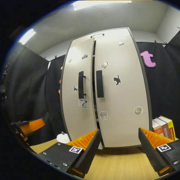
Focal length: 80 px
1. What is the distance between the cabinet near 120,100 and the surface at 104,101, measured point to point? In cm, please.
7.1 cm
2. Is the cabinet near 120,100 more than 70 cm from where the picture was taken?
No
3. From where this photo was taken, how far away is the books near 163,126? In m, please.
0.220 m
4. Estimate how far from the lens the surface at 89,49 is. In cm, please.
41.0 cm
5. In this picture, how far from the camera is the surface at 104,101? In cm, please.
36.4 cm
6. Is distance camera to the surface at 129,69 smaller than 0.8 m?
Yes
